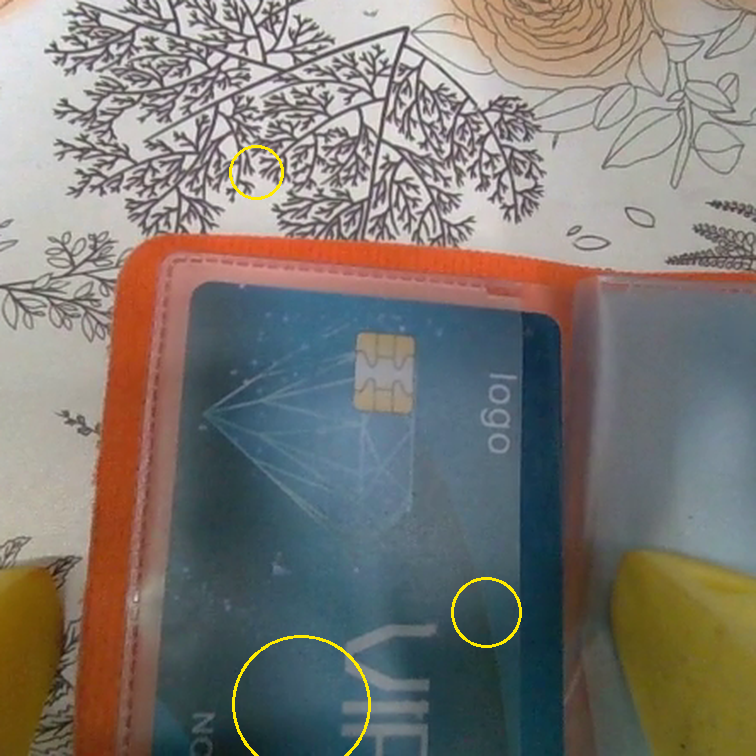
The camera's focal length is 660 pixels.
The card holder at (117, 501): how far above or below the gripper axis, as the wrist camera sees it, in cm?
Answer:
That's 1.9 cm up, gripper frame.
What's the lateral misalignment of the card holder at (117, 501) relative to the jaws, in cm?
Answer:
Best guess: 2.7 cm left.
